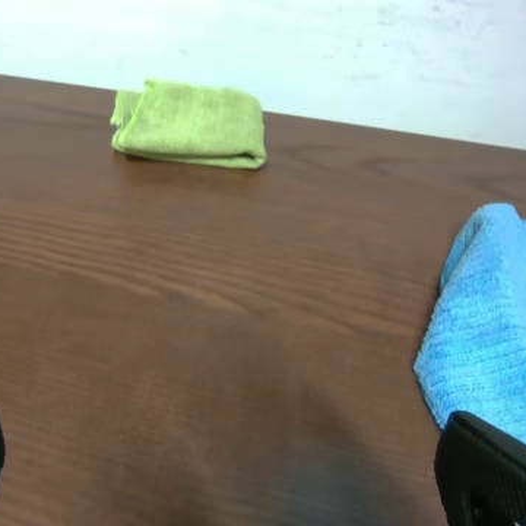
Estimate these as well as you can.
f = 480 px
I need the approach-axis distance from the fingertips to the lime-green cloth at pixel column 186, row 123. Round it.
around 0.42m
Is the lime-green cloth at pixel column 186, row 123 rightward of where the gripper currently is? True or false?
false
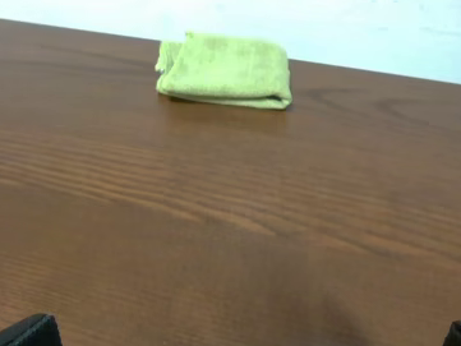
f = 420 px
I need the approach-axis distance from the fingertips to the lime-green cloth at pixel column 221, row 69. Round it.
around 0.42m
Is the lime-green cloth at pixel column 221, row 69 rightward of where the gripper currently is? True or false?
false
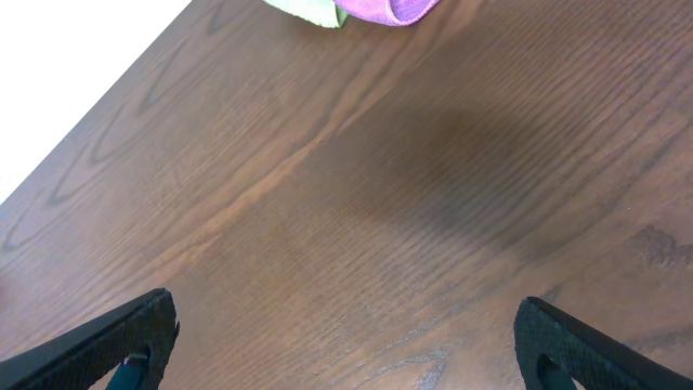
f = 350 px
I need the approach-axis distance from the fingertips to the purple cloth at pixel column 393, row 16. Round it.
around 0.24m
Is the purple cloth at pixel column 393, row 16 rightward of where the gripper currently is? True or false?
true
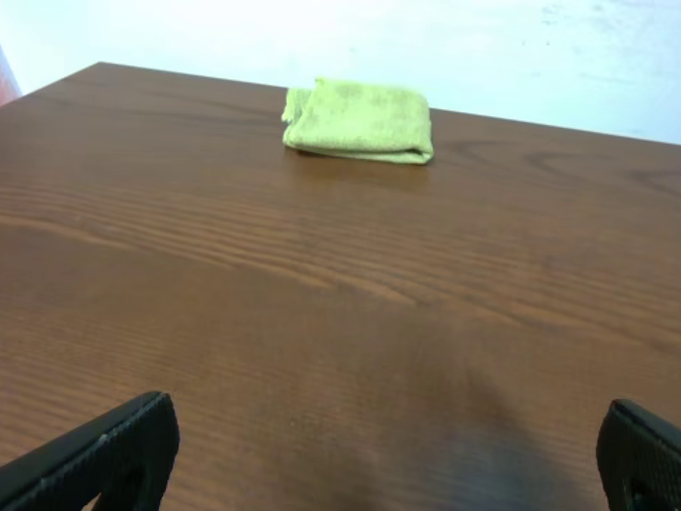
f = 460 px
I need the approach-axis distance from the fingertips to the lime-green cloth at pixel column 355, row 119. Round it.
around 0.42m
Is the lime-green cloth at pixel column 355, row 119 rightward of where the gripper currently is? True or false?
false
